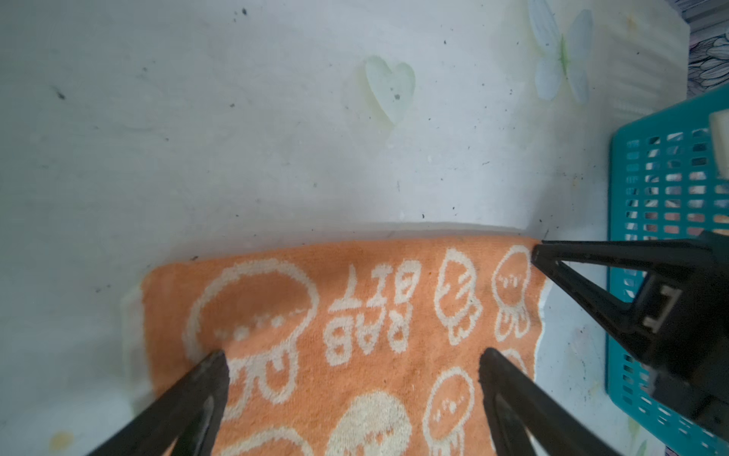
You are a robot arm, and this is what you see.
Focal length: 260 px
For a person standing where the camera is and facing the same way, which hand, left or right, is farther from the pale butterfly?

left

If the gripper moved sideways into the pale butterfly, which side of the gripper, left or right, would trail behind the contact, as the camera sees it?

left

